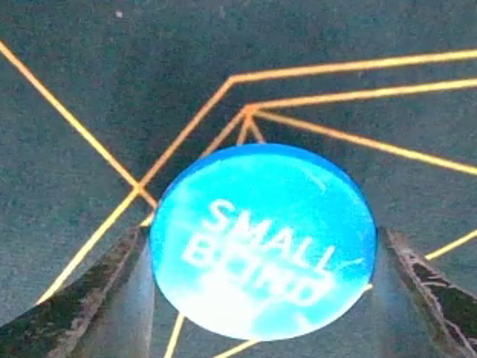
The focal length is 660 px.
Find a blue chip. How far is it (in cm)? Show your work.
Location: (262, 239)
Edge pixels: (263, 144), (263, 340)
Apparent size = 340 - 144 = 196 px
True size: about 4.5 cm
Depth = focal length * true size / apparent size = 660 * 4.5 / 196 = 15.2 cm
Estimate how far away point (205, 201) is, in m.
0.139
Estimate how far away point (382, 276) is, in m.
0.131
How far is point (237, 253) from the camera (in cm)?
14.1
